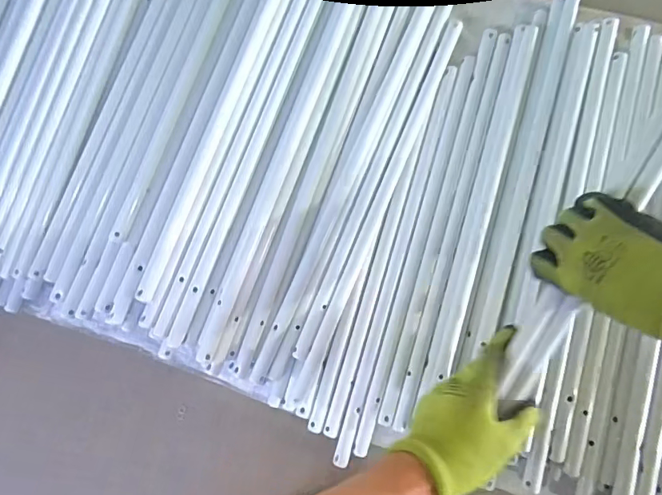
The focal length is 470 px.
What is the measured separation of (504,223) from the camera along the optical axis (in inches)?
19.89

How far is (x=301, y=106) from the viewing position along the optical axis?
506 millimetres

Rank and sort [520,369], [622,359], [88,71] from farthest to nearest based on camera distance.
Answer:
[88,71]
[622,359]
[520,369]

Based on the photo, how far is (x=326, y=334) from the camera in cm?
49.7

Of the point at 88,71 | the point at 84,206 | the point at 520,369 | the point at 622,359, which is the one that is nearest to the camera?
the point at 520,369

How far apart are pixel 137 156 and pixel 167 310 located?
0.18 m

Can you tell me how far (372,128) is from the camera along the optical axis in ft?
1.70

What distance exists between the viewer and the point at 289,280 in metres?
0.50

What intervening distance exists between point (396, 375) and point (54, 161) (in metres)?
0.46

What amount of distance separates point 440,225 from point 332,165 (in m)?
0.14

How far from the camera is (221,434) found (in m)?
0.50

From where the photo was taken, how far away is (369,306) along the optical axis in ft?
1.67

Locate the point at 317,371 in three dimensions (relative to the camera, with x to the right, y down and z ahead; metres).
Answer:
(-0.015, 0.134, 0.502)

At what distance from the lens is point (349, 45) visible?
0.51m

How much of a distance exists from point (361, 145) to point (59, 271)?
13.96 inches

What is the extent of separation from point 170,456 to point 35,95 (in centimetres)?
45.7

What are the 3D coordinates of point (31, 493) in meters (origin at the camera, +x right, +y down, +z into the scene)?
(-0.344, 0.283, 0.536)

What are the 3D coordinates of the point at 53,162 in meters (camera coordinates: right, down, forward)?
(-0.322, -0.099, 0.541)

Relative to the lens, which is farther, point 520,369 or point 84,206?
point 84,206

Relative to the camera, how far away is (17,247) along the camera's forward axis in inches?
20.59

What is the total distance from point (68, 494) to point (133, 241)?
309mm

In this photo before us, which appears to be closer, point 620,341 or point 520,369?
point 520,369

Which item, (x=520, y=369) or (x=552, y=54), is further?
(x=552, y=54)
